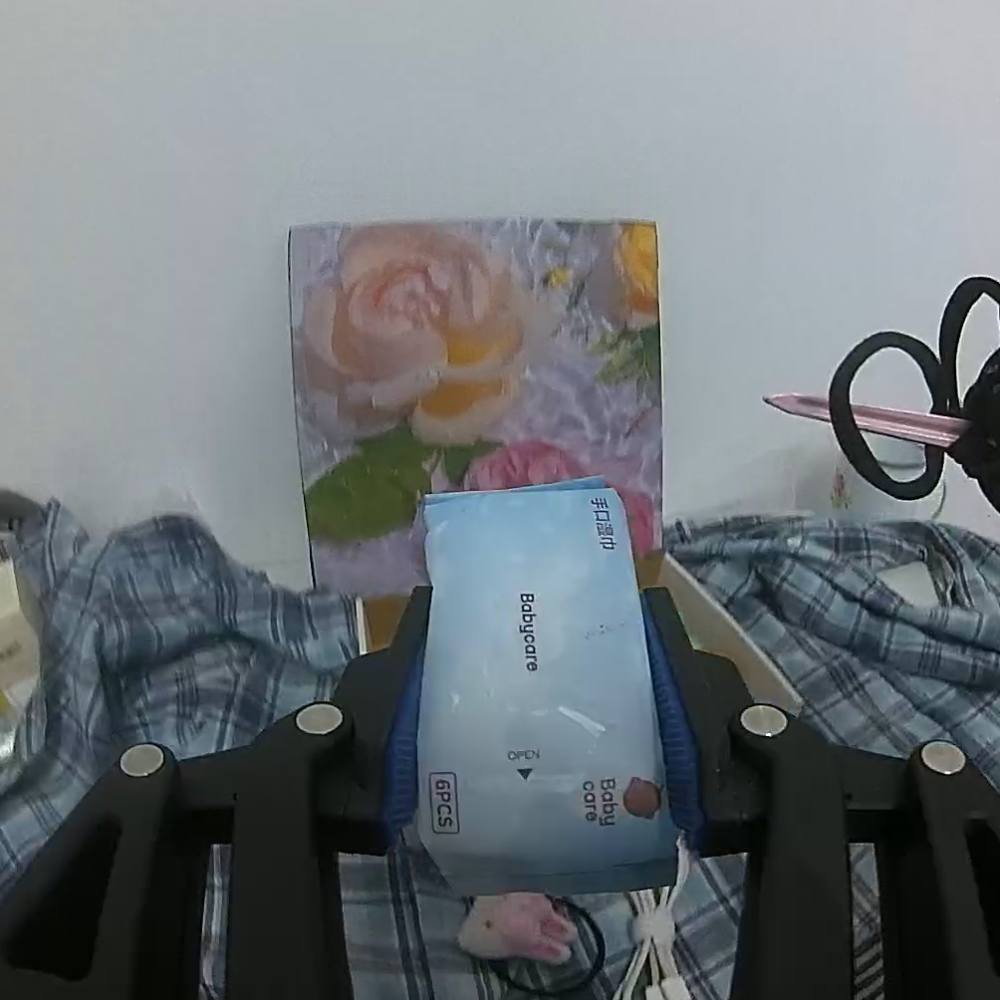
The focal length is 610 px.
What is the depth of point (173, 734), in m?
0.295
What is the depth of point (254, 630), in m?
0.377
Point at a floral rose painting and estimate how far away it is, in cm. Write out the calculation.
Pixel: (454, 355)
Endpoints: (297, 411), (659, 398)
Span in the image = √((659 − 297)² + (411 − 398)²) = 362 px
Actual span ≈ 29.2 cm
Distance from the camera = focal length × actual span ÷ span in the image = 610 × 29.2 ÷ 362 = 49.2 cm
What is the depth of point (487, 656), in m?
0.094
